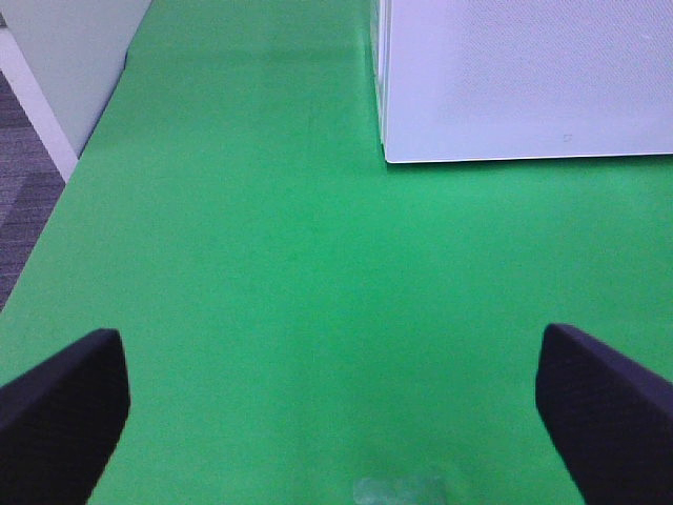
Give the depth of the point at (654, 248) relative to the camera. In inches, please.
17 inches.
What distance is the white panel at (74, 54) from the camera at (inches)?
Roughly 25 inches from the viewpoint.
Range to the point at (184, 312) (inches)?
It's 17 inches away.
